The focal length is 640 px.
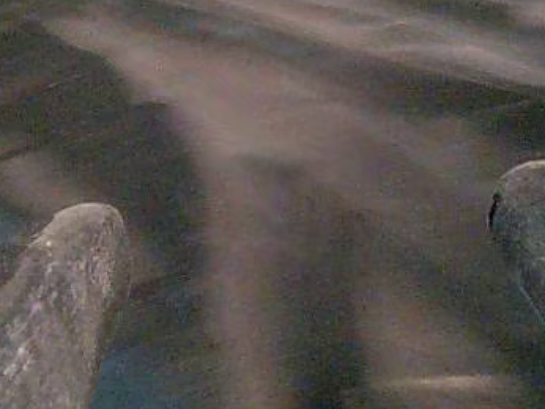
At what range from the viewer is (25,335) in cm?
6.7

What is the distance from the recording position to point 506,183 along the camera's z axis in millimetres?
100

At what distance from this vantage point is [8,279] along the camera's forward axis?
0.073 meters

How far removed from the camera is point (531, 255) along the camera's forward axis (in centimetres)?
9.4

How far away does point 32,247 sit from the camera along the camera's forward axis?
3.19 inches

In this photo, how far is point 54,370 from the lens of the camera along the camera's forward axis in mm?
74

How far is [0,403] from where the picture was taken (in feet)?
0.209

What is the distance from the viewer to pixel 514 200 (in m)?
0.096
